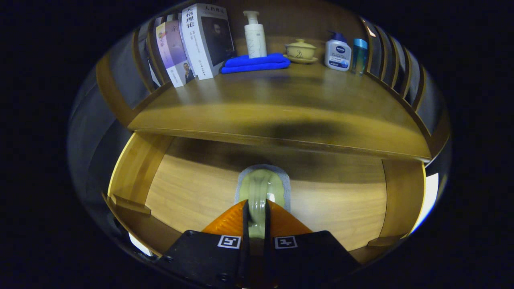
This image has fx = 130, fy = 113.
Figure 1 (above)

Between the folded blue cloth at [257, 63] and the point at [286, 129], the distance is 18.9 centimetres.
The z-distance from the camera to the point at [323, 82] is 16.4 centimetres.
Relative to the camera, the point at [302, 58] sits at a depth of 20.9 centimetres.
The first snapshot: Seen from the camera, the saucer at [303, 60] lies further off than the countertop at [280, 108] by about 8.9 centimetres.
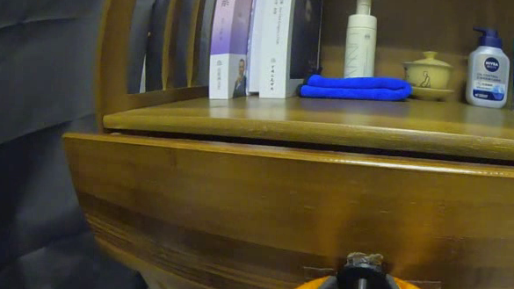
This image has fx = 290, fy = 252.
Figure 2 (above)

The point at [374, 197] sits 12.9 centimetres from the camera.
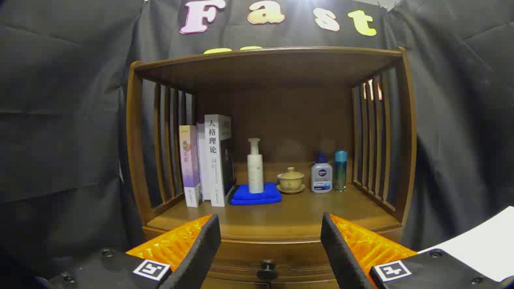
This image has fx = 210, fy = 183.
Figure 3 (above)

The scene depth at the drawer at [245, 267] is 34.1 centimetres.
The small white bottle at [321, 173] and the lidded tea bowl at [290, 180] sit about 9.0 centimetres from each other.
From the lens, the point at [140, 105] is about 39.0 centimetres away.
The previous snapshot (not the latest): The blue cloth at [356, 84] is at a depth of 32.1 centimetres.
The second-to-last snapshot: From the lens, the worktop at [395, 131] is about 14.3 centimetres away.
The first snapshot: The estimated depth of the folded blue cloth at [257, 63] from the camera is 19.4 centimetres.
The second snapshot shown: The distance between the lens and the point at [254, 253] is 16.7 centimetres.
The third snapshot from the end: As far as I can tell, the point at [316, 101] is 12.9 centimetres from the camera.
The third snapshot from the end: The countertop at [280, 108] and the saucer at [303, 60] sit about 21.4 centimetres from each other.
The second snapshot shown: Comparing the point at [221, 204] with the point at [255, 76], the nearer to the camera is the point at [221, 204].
